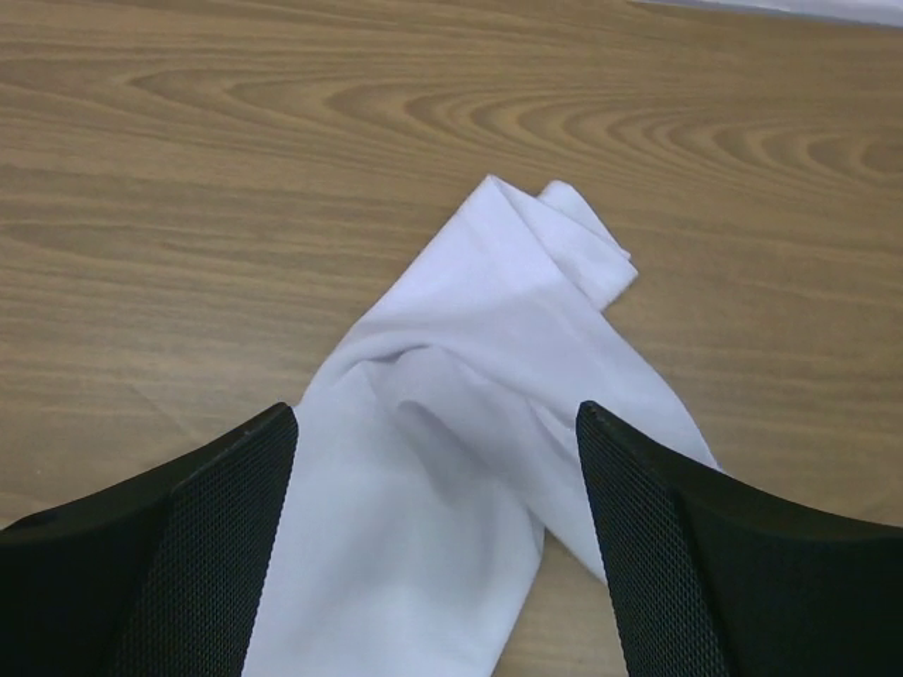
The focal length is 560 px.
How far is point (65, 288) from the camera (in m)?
0.242
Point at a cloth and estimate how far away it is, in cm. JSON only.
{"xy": [438, 464], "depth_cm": 22.6}
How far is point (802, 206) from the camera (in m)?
0.240
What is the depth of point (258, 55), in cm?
24.9
